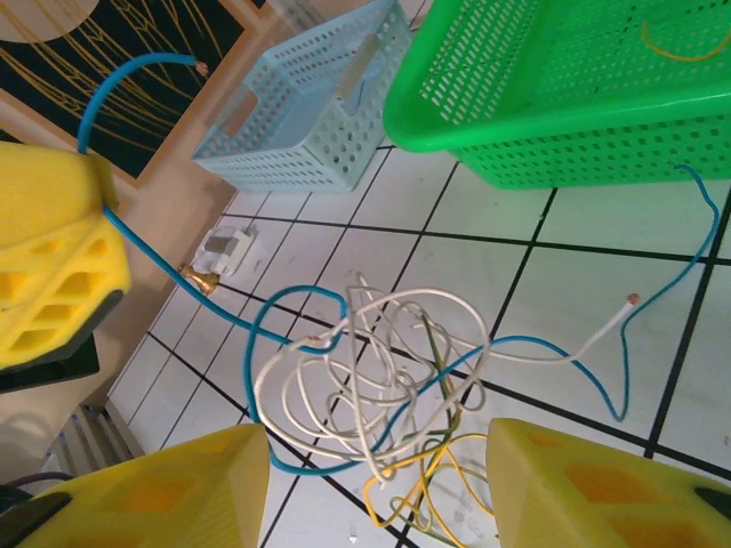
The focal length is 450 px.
The spot at (571, 300) lies at roughly 265 millimeters from the camera.
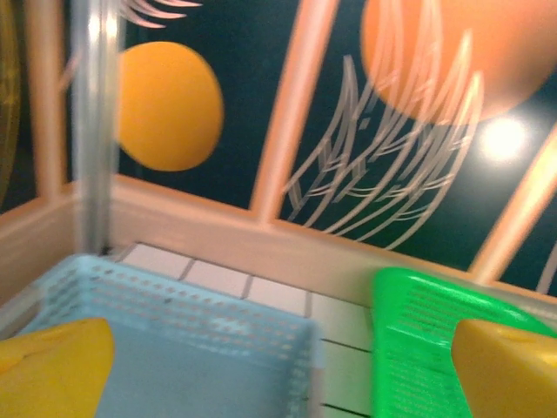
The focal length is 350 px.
The spot at (543, 88) lies at roughly 413 millimeters from the camera.
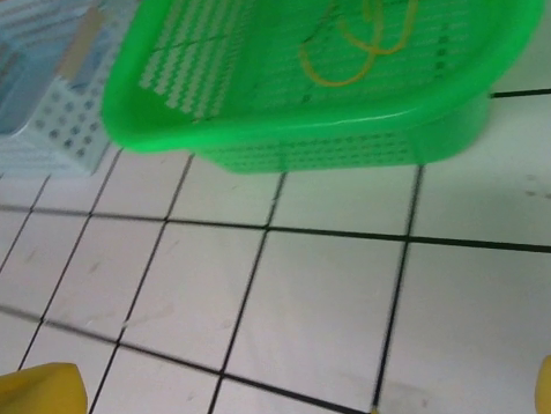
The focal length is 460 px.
The spot at (178, 243) lies at roughly 355 millimeters from the camera.
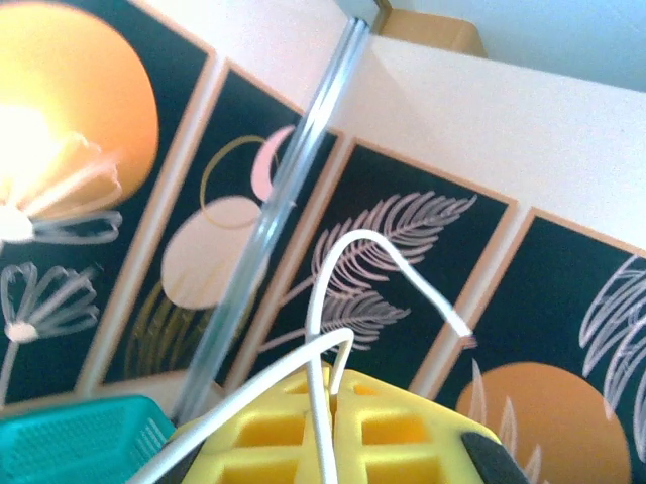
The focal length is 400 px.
The spot at (560, 469) lies at roughly 564 millimeters from the camera.
